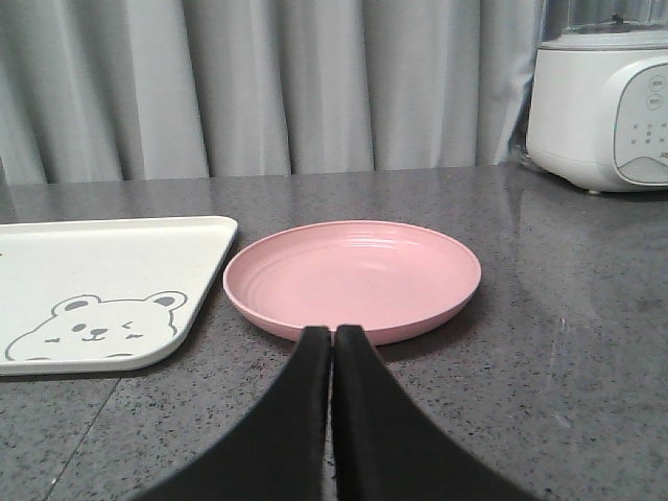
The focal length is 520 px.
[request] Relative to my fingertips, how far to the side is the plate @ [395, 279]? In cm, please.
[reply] 5.3cm right
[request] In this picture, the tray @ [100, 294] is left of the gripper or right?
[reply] left
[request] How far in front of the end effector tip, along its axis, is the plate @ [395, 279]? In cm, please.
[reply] 28.5cm
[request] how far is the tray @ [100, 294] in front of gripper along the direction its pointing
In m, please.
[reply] 0.284m
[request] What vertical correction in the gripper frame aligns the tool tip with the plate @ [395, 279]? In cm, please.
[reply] 11.6cm down
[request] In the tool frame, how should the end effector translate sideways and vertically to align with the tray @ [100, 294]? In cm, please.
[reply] 18.9cm left, 12.9cm down
